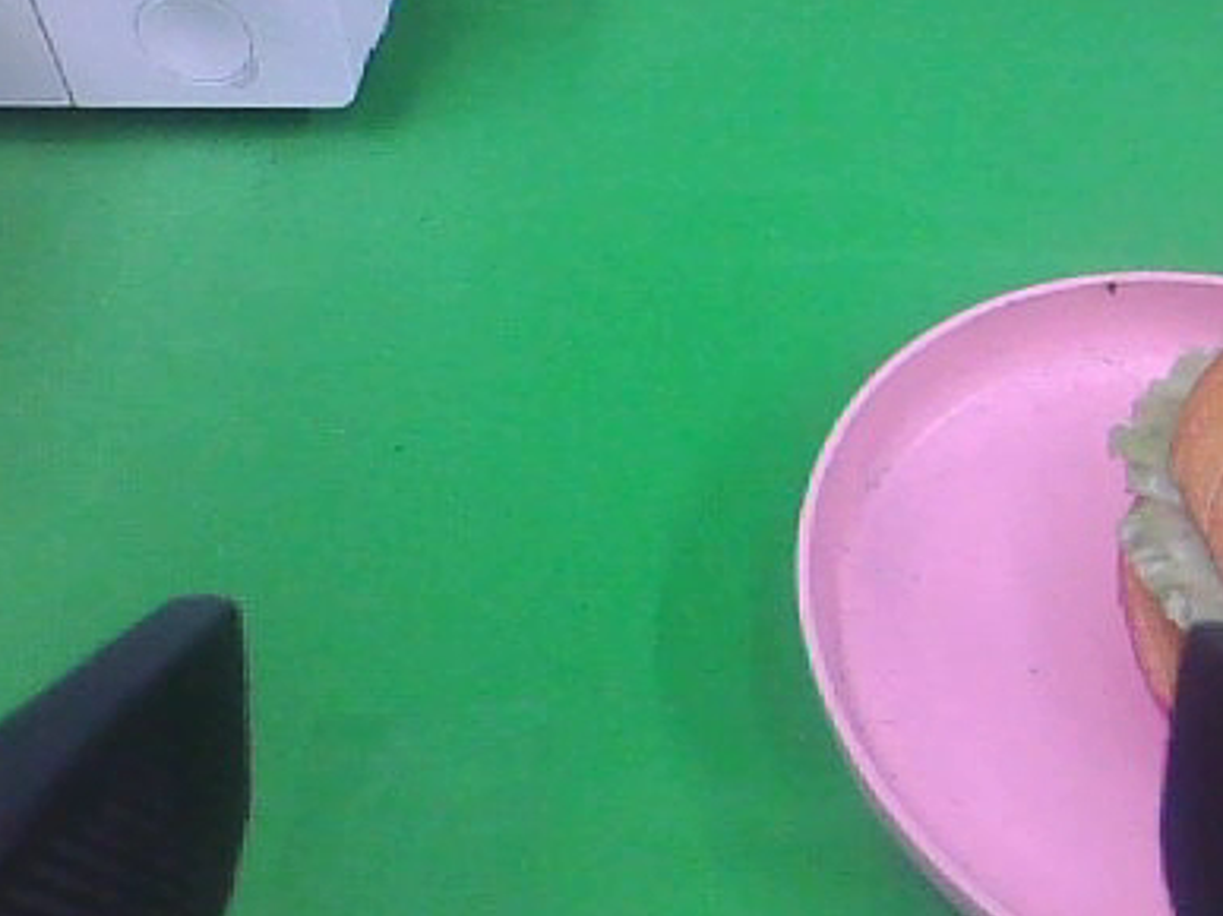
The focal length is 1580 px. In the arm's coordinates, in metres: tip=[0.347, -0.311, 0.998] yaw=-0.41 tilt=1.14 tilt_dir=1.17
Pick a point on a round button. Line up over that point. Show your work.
Round button: at (194, 33)
Where the gripper would land: below the image
Error right in the image ≈ -0.160 m
Error up in the image ≈ 0.347 m
Image right, in the arm's axes = (cos(yaw), sin(yaw)) = (cos(-0.41), sin(-0.41)) = (0.917, -0.399)
Image up, in the arm's axes = (-sin(yaw), cos(yaw)) = (0.399, 0.917)
Move = error right * image right + error up * image up = -0.160 * (0.917, -0.399) + 0.347 * (0.399, 0.917) = (-0.008, 0.382) m
New position = tip + move = (0.347, -0.311) + (-0.008, 0.382) = (0.339, 0.071) m
Distance to move = sqrt((-0.008)^2 + 0.382^2) = 0.382 m
Already lined up (within 0.02 m)? 0.382 >= 0.02, so no
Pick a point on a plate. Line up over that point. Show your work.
Plate: at (1000, 728)
Where the gripper would land: below the image
Error right in the image ≈ 0.070 m
Error up in the image ≈ 0.135 m
Image right, in the arm's axes = (cos(yaw), sin(yaw)) = (cos(-0.41), sin(-0.41)) = (0.917, -0.399)
Image up, in the arm's axes = (-sin(yaw), cos(yaw)) = (0.399, 0.917)
Move = error right * image right + error up * image up = 0.070 * (0.917, -0.399) + 0.135 * (0.399, 0.917) = (0.118, 0.096) m
New position = tip + move = (0.347, -0.311) + (0.118, 0.096) = (0.465, -0.215) m
Distance to move = sqrt(0.118^2 + 0.096^2) = 0.152 m
Already lined up (within 0.02 m)? 0.152 >= 0.02, so no
